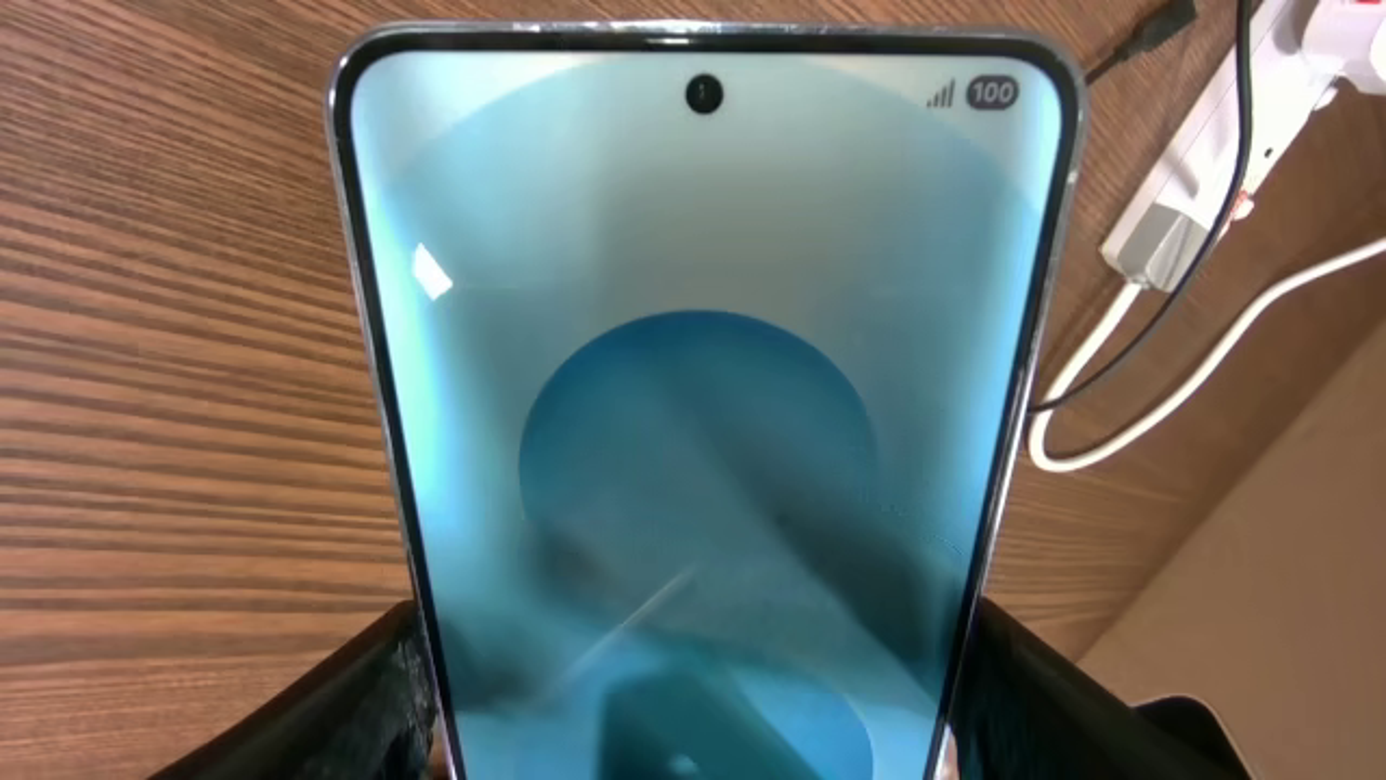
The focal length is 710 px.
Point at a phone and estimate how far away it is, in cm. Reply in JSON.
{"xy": [704, 226], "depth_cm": 7.1}
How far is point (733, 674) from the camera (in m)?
0.092
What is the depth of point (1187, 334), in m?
0.422
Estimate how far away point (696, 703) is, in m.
0.094
